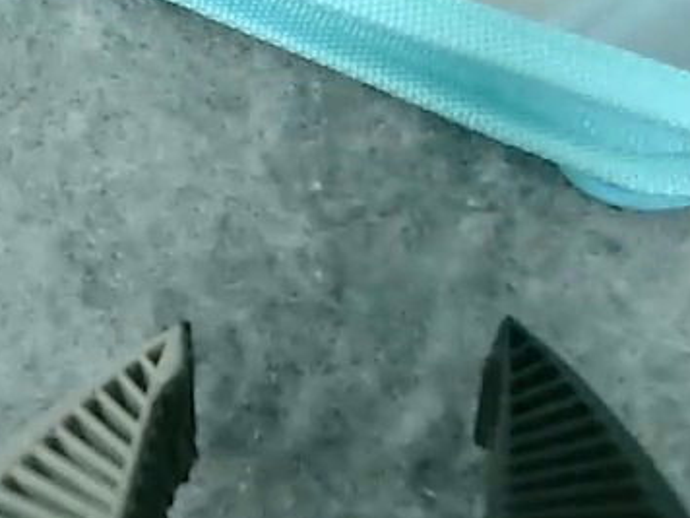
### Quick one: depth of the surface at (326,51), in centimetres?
Roughly 17 centimetres from the viewpoint.

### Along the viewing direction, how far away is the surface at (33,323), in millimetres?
Somewhere near 162 millimetres.

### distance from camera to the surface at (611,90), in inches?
The camera is 6 inches from the surface at (611,90).

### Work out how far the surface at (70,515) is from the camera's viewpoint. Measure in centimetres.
Roughly 9 centimetres.

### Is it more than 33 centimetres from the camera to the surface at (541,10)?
no

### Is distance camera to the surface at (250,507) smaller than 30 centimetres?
yes

